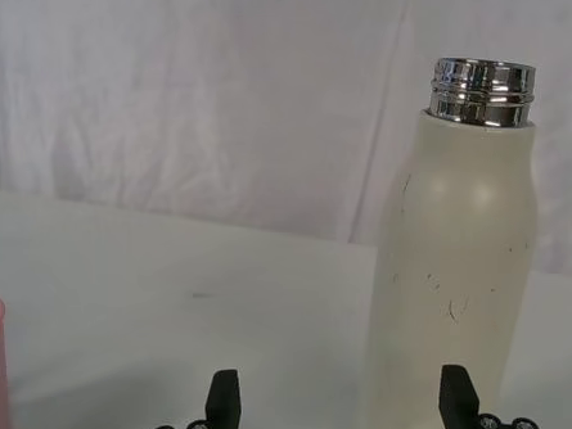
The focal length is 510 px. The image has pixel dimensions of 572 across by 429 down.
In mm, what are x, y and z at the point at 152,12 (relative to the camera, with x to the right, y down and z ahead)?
(-161, -245, 623)

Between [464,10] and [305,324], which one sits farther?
[464,10]

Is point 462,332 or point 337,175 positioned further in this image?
point 337,175

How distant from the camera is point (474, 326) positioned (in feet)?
0.661

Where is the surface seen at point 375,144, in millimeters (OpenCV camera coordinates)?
(106, -82, 592)

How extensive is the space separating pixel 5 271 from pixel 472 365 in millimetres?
448

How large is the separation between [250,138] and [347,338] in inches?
12.55

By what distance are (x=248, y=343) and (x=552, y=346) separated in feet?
0.814

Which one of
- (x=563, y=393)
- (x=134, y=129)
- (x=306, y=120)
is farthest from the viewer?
(x=134, y=129)

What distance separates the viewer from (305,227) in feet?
2.143

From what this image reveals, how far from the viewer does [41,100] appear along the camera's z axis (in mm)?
706

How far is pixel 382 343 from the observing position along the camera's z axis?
0.226 meters

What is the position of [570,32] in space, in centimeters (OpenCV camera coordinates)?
(29.4, -18.9, 50.4)

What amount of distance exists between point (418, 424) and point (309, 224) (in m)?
0.434

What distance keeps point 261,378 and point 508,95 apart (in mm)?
258

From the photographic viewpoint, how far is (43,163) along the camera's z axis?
739mm

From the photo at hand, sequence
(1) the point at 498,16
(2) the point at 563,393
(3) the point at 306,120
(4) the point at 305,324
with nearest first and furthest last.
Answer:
(2) the point at 563,393
(4) the point at 305,324
(1) the point at 498,16
(3) the point at 306,120

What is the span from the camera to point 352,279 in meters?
0.501

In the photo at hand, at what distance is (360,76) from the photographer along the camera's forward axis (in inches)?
22.55

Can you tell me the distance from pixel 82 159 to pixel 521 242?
65.1cm

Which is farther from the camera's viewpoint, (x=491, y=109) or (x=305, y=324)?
(x=305, y=324)

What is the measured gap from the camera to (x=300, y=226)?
65.5cm

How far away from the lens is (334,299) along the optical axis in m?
0.461
